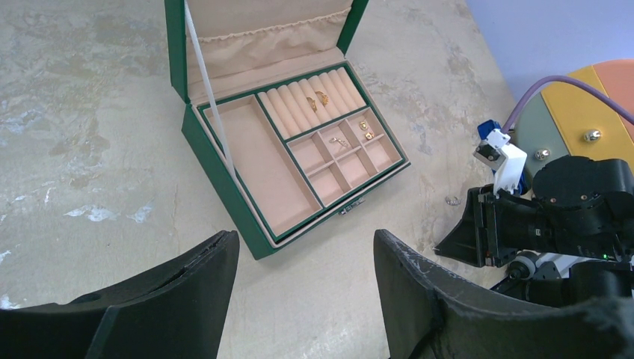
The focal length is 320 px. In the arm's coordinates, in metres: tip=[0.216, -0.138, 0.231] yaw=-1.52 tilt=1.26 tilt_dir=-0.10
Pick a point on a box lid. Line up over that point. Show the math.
Box lid: pixel (256, 34)
Spot straight below the gripper: (220, 280)
Gap right in the picture ≈ -0.011 m (measured parallel to the ground, though from here the point appears right of the landing spot)
Gap up in the picture ≈ 0.227 m
Picture right, in the arm's axes = (cos(yaw), sin(yaw)) = (cos(-1.52), sin(-1.52)) = (0.051, -0.999)
Picture up, in the arm's axes = (-sin(yaw), cos(yaw)) = (0.999, 0.051)
Move = gap right * picture right + gap up * picture up = -0.011 * (0.051, -0.999) + 0.227 * (0.999, 0.051) = (0.226, 0.023) m
Target = tip + move = (0.216, -0.138) + (0.226, 0.023) = (0.442, -0.115) m
Length of the move = sqrt(0.226^2 + 0.023^2) = 0.227 m
Lined up before the move (within 0.02 m)? 0.227 >= 0.02, so no
